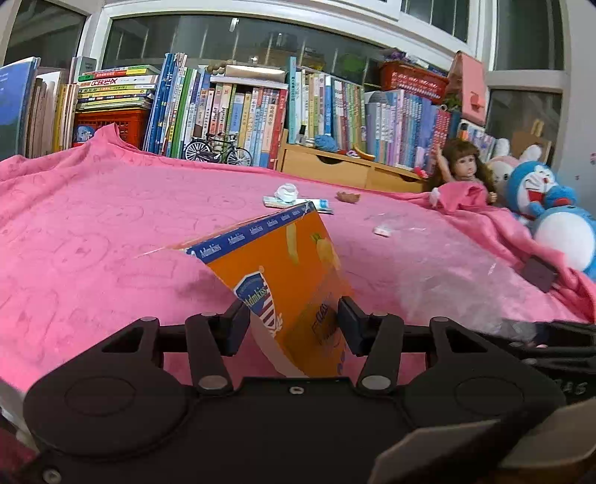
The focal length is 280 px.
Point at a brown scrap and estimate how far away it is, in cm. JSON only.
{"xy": [348, 197], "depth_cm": 58.2}
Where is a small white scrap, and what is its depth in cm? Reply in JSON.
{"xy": [381, 231], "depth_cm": 43.4}
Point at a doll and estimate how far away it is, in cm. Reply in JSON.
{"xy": [466, 168], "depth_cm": 63.7}
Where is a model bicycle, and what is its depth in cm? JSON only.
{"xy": [218, 150], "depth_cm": 68.9}
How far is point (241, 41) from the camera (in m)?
0.806
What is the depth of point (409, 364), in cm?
17.8
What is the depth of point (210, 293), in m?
0.222
